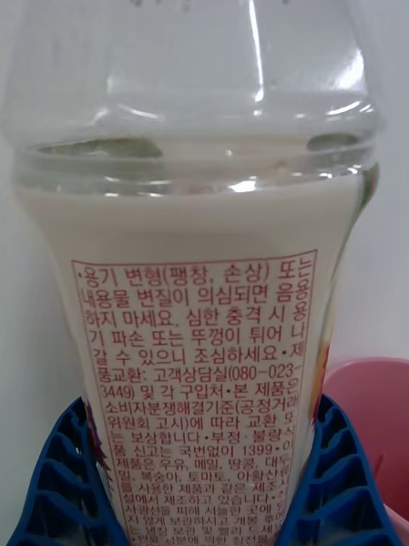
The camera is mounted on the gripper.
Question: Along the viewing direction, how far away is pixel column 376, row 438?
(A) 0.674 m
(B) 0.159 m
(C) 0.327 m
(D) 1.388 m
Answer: C

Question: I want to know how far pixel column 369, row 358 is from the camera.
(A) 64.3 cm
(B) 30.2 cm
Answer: B

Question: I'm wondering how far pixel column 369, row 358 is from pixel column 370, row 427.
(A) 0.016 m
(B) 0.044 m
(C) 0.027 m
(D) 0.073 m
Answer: D

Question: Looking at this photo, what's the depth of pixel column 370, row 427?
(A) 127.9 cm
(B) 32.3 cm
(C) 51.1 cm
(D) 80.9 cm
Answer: B

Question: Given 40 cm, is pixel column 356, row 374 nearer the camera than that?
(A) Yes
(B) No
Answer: A

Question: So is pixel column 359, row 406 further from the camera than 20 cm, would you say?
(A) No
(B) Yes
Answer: B

